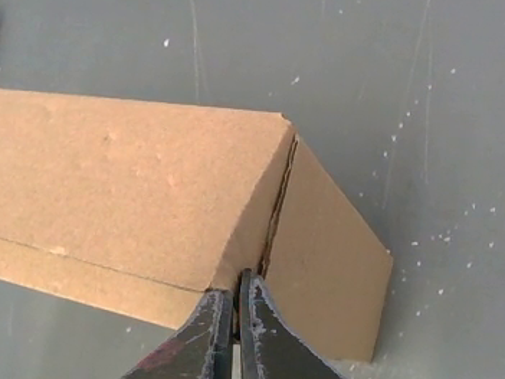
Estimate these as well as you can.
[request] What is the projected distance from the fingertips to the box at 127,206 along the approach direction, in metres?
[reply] 0.024
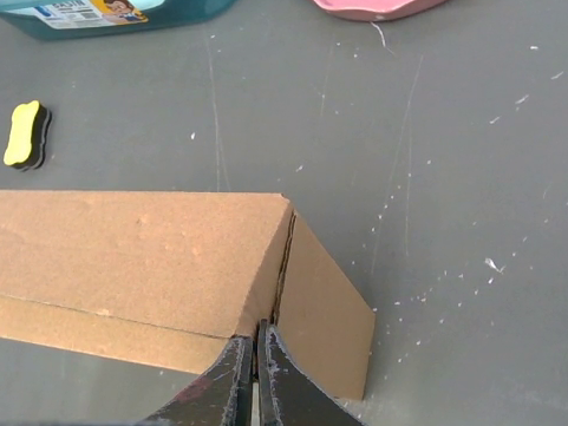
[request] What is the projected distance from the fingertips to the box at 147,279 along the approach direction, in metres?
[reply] 0.019
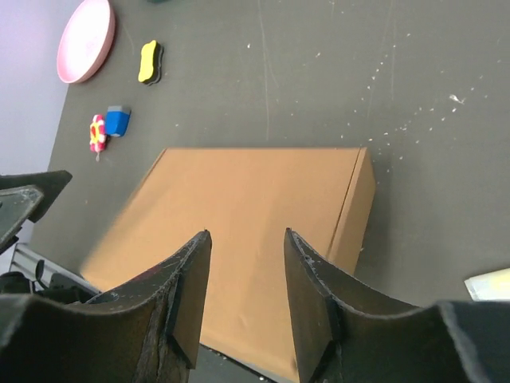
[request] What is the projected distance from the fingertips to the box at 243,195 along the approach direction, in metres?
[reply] 0.104
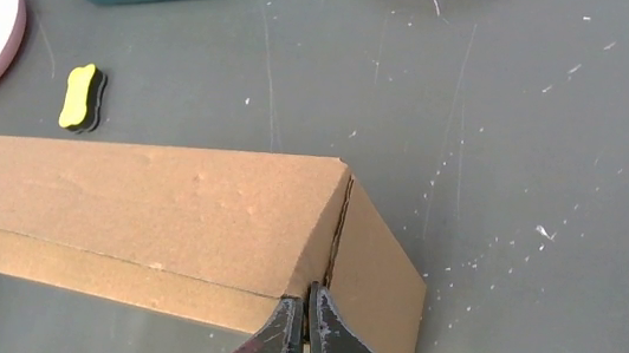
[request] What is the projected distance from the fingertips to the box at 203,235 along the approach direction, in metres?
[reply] 0.025
